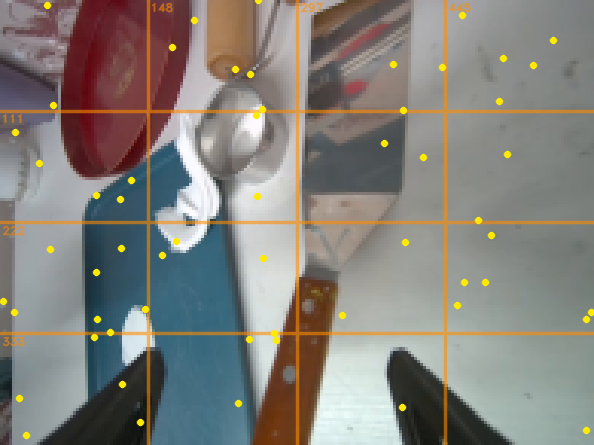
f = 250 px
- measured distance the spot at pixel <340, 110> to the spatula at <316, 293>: 4.8 inches
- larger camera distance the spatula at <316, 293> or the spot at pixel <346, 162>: The spot at pixel <346, 162>
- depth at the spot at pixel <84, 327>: 13.7 inches
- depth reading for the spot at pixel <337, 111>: 7.3 inches
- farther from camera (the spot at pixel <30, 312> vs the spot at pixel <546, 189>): The spot at pixel <30, 312>
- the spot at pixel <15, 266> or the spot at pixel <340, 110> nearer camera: The spot at pixel <340, 110>
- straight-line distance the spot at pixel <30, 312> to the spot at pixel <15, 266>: 6.0 inches
